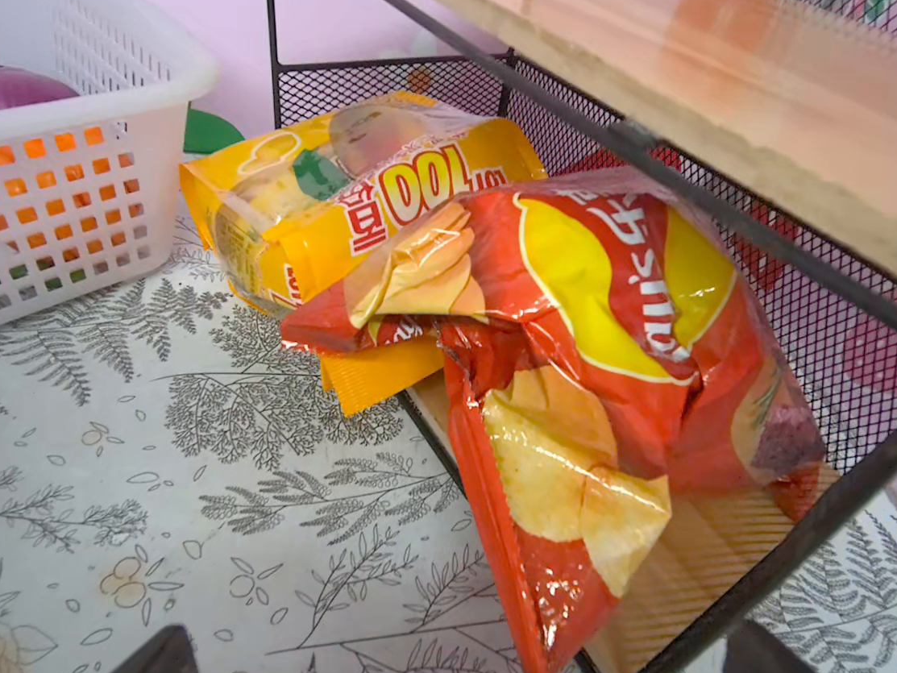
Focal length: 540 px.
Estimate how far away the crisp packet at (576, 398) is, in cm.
14.6
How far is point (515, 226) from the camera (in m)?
0.153
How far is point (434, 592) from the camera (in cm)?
20.4
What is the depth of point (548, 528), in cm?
14.3
